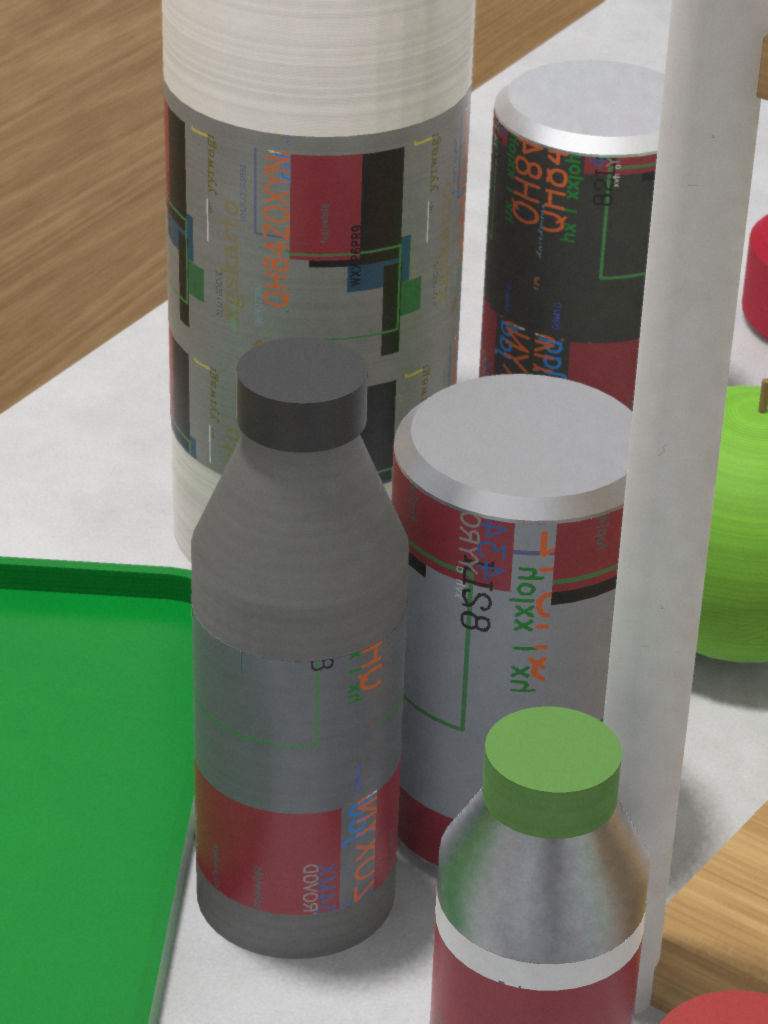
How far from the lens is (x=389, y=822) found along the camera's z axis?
645 mm

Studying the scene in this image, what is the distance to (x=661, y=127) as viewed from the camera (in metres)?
0.51

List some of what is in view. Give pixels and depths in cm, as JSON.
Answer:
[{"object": "can", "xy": [501, 573], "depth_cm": 61.7}]

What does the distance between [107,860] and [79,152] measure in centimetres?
68.7

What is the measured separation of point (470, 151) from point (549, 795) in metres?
0.54

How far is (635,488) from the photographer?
1.827ft

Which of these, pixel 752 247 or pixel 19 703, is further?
pixel 752 247

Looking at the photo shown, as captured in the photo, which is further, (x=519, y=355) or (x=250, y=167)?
(x=519, y=355)

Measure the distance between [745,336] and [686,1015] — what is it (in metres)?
0.56

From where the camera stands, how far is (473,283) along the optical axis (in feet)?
3.13

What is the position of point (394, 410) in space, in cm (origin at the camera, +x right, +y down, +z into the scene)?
(0.3, -3.0, 75.2)

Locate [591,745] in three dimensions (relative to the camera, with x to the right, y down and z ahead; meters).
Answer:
(0.046, 0.051, 0.563)

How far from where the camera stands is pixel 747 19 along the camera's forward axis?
0.49 metres

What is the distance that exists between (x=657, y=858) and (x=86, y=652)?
0.21 meters

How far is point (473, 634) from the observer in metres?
0.63

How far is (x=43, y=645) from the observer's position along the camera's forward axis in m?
0.75

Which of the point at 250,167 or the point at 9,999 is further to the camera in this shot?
the point at 250,167

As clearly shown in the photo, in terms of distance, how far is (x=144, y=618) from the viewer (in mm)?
766
